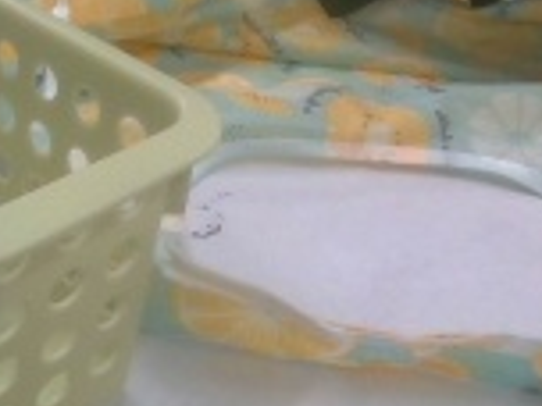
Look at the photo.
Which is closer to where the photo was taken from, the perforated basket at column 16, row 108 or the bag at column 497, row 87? The perforated basket, I think.
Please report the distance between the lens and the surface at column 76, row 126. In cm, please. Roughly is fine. Looks like 18cm.
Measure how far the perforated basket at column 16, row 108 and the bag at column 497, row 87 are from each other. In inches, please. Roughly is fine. That's roughly 10in.
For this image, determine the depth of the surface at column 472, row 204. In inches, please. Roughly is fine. Roughly 12in.
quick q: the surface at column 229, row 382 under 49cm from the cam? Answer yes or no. Yes.
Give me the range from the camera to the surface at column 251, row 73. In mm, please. The depth is 362mm.
